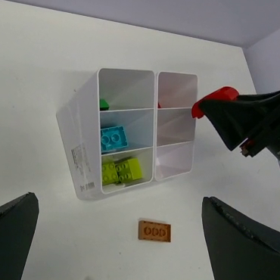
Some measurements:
Need the left-right offset of the cyan brick near (112, 137) wrt the fingertips.
Probably 2.3 centimetres to the left.

Along the direction of approach, how far does the cyan brick near (112, 137) lie ahead of the tips?
Estimated 22.7 centimetres.

